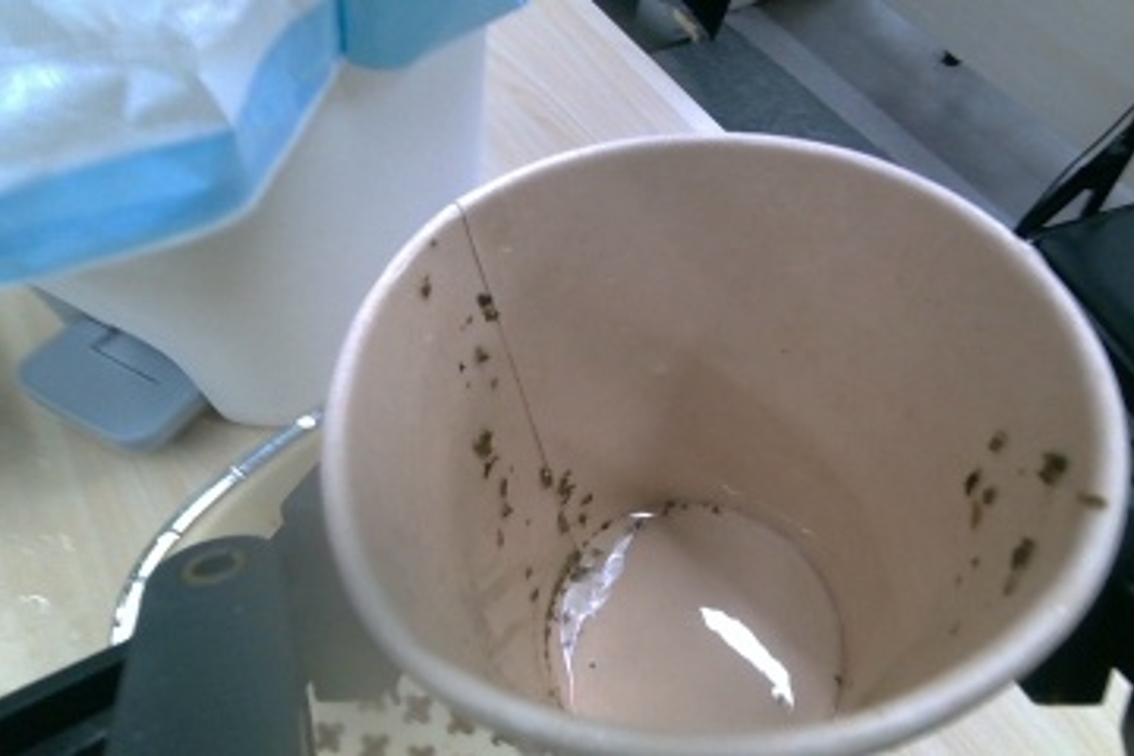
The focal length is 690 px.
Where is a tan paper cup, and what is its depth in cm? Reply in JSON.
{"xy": [726, 448], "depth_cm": 15.5}
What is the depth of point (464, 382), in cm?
9.7
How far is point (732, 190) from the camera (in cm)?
9.8
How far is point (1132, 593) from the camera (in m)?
0.07
